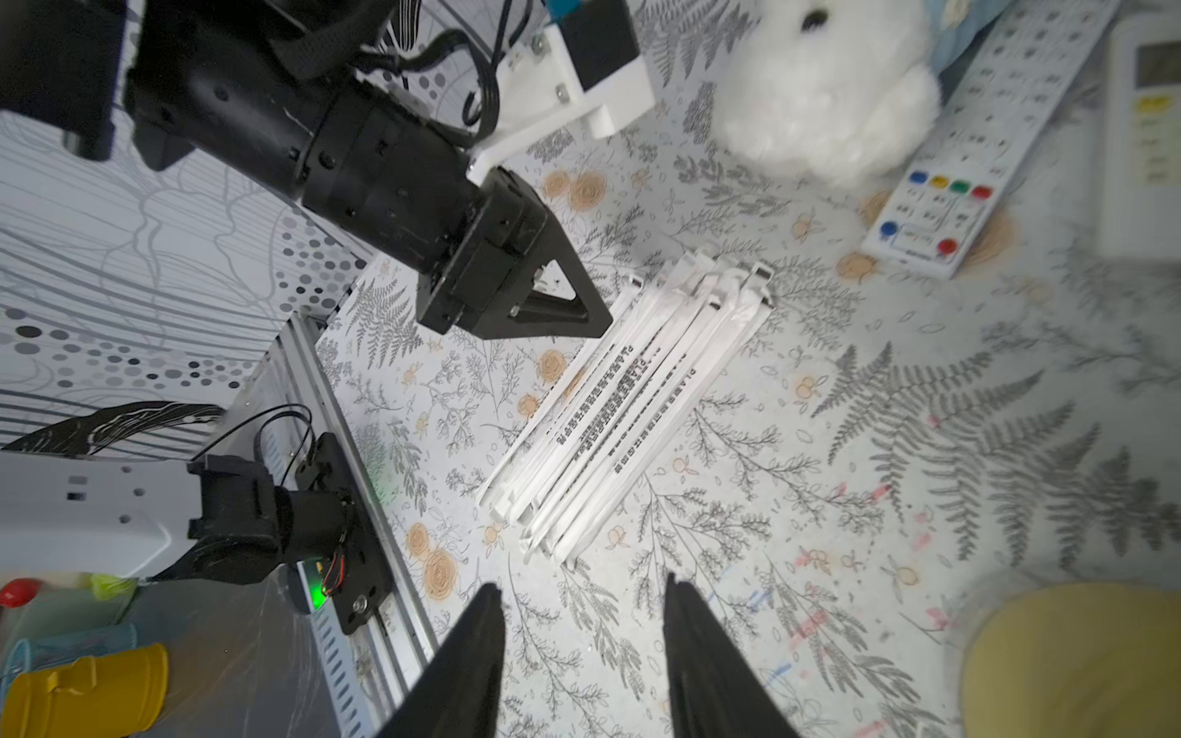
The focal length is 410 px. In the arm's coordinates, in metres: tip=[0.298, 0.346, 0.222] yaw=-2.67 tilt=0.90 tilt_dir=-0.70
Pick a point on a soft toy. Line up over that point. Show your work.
Soft toy: pixel (826, 106)
Spot straight below the gripper: (726, 555)
Error right in the image ≈ 0.088 m
Error up in the image ≈ 0.218 m
Image right, in the arm's axes = (cos(yaw), sin(yaw)) = (cos(-2.67), sin(-2.67)) = (-0.891, -0.454)
Image up, in the arm's axes = (-sin(yaw), cos(yaw)) = (0.454, -0.891)
Move = error right * image right + error up * image up = 0.088 * (-0.891, -0.454) + 0.218 * (0.454, -0.891) = (0.021, -0.234) m
Goal = tip + move = (0.298, 0.346) + (0.021, -0.234) = (0.319, 0.112) m
Distance to move = sqrt(0.021^2 + (-0.234)^2) = 0.235 m
Lined up already (within 0.02 m)? 0.235 >= 0.02, so no
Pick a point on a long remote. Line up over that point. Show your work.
Long remote: pixel (1039, 44)
Spot straight below the gripper: (726, 555)
Error right in the image ≈ 0.201 m
Error up in the image ≈ 0.253 m
Image right, in the arm's axes = (cos(yaw), sin(yaw)) = (cos(-2.67), sin(-2.67)) = (-0.891, -0.454)
Image up, in the arm's axes = (-sin(yaw), cos(yaw)) = (0.454, -0.891)
Move = error right * image right + error up * image up = 0.201 * (-0.891, -0.454) + 0.253 * (0.454, -0.891) = (-0.064, -0.317) m
Goal = tip + move = (0.298, 0.346) + (-0.064, -0.317) = (0.234, 0.029) m
Distance to move = sqrt((-0.064)^2 + (-0.317)^2) = 0.323 m
Lined up already (within 0.02 m)? 0.323 >= 0.02, so no
